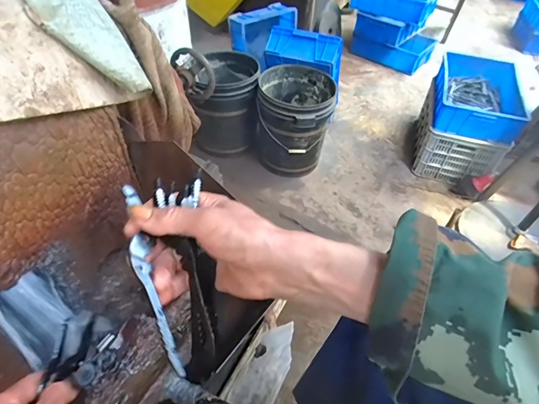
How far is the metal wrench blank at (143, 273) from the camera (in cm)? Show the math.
Edge pixels: (128, 184), (176, 373)
Actual span ~ 14.8 cm
Apparent span = sqrt((176 - 128)**2 + (373 - 184)**2) = 195 px
Focal length ~ 360 px
Depth = focal length * actual span / apparent span = 360 * 14.8 / 195 = 27.3 cm
